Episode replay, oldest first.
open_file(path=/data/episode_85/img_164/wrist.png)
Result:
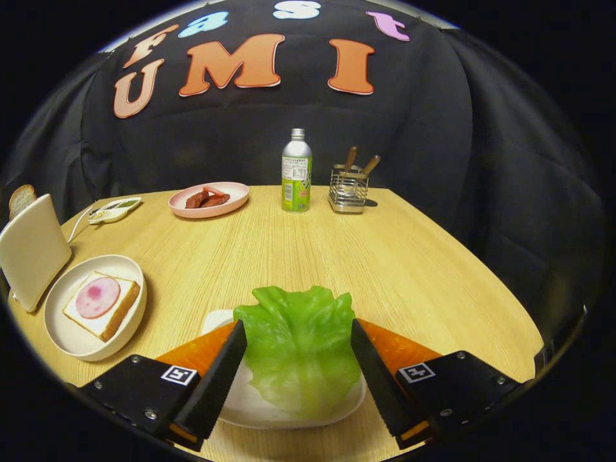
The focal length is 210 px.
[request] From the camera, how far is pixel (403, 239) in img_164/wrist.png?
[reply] roughly 371 millimeters
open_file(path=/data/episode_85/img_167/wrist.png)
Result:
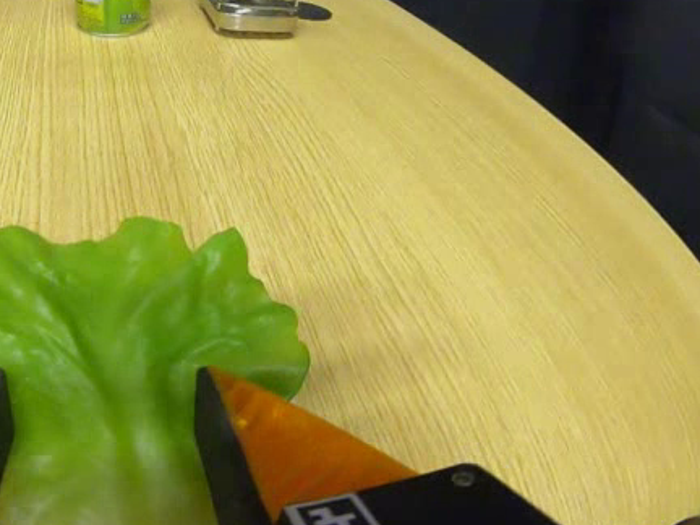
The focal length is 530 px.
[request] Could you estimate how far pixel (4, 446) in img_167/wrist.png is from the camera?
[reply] roughly 108 millimeters
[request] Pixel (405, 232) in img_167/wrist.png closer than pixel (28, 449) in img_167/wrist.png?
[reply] nope
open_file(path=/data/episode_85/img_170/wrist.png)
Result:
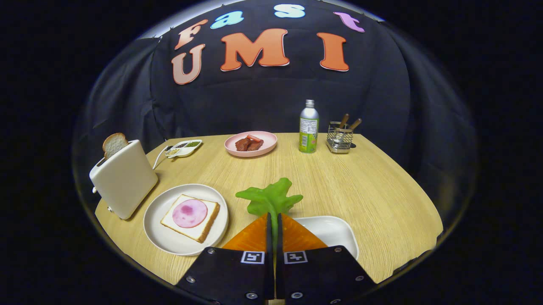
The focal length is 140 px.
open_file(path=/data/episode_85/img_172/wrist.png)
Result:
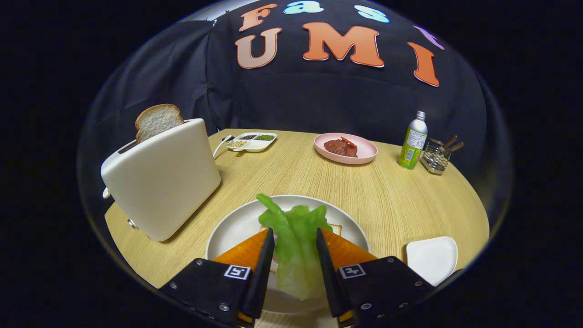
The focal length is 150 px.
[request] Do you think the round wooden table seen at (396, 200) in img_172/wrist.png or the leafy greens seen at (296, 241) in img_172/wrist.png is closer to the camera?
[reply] the leafy greens
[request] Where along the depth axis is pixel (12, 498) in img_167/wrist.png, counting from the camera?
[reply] roughly 106 millimeters
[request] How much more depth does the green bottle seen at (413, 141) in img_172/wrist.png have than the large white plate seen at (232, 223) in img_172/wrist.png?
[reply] roughly 136 millimeters
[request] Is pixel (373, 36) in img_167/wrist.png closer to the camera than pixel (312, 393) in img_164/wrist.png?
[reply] nope
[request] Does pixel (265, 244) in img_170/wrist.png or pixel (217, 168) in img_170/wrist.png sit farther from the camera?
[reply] pixel (217, 168) in img_170/wrist.png
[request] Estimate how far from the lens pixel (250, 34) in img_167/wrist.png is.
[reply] roughly 412 millimeters
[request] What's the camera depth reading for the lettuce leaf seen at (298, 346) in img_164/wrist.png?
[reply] roughly 139 millimeters
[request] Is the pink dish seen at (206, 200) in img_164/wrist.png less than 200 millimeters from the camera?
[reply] nope
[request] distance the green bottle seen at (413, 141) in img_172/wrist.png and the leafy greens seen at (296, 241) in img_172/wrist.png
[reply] roughly 426 millimeters
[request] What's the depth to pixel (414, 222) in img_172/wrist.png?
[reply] roughly 197 millimeters
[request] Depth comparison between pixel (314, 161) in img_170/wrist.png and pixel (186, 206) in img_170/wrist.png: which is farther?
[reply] pixel (314, 161) in img_170/wrist.png
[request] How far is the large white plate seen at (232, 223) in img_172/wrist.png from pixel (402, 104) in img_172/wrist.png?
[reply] roughly 784 millimeters
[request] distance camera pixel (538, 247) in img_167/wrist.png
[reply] roughly 275 millimeters
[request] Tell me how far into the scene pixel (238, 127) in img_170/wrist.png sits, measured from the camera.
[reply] roughly 788 millimeters
